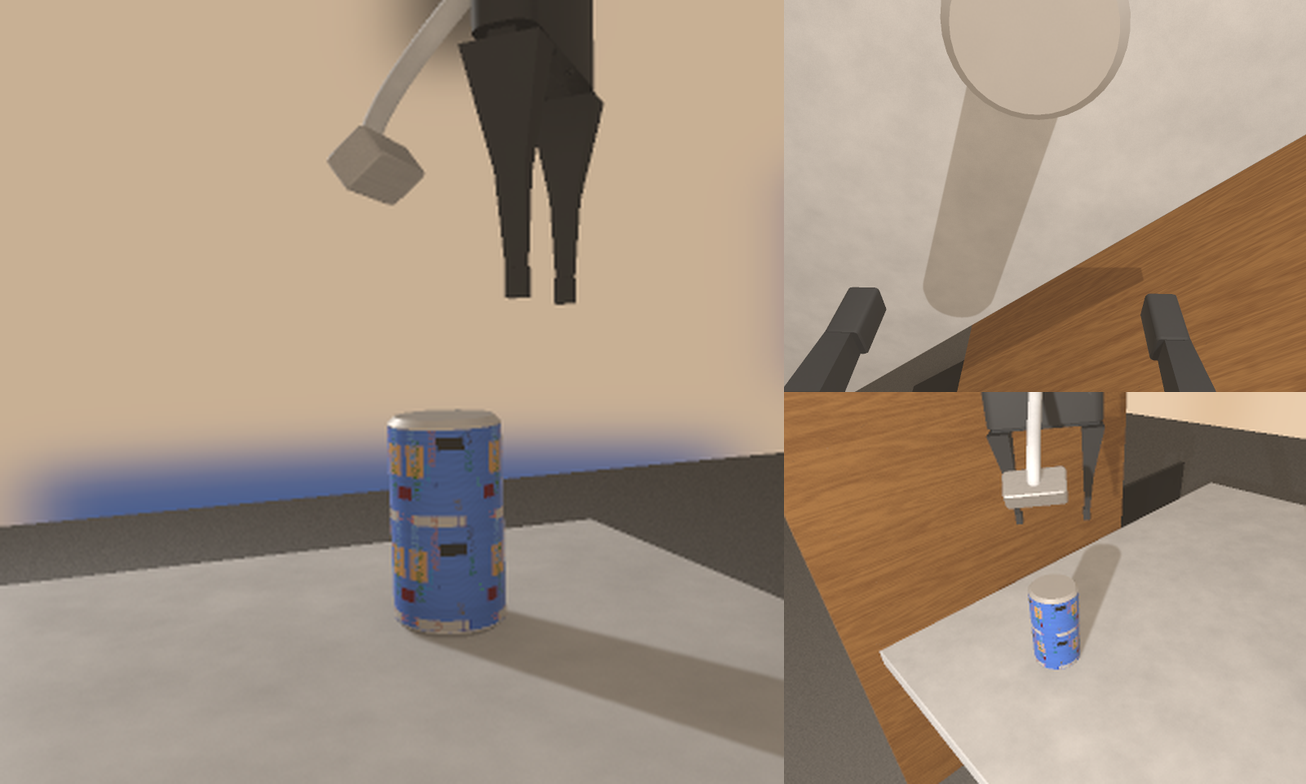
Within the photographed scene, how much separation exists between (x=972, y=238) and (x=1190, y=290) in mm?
438

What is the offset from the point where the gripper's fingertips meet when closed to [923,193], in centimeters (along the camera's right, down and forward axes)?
(-9.5, -3.5, 20.9)

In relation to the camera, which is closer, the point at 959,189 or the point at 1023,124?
the point at 1023,124

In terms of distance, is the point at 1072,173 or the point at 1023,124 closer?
the point at 1023,124

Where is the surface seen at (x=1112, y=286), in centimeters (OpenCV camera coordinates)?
(13.7, 18.5, 77.0)

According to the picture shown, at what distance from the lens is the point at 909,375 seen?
2.183 meters

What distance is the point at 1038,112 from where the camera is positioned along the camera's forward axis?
145 mm

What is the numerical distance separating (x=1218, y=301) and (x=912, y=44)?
55.9cm

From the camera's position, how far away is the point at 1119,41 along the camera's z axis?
12.9 cm

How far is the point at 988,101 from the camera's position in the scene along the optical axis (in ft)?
0.477

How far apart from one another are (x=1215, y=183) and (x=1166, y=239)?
46.4 centimetres

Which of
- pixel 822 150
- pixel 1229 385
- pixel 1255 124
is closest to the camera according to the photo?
pixel 1255 124

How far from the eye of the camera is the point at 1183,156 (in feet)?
0.960

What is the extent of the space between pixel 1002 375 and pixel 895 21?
77.7cm

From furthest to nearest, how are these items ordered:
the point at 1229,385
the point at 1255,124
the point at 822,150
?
the point at 1229,385 > the point at 822,150 > the point at 1255,124

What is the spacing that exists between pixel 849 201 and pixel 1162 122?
27.1 centimetres

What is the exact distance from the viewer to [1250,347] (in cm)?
51.4

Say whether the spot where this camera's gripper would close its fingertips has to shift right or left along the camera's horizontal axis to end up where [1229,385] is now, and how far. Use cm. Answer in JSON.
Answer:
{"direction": "right", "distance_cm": 25.5}

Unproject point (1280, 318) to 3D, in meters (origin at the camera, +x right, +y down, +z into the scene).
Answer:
(0.318, 0.165, 0.511)

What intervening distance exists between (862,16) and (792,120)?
0.346ft

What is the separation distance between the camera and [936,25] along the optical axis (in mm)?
244

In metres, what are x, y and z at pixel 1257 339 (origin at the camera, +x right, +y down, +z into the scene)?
(0.289, 0.195, 0.514)

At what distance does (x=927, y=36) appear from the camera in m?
0.248

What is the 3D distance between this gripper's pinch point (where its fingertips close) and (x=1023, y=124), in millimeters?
188

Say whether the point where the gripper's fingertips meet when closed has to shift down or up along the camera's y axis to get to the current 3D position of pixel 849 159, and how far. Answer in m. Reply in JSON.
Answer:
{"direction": "up", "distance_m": 0.062}

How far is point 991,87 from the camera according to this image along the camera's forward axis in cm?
14.0
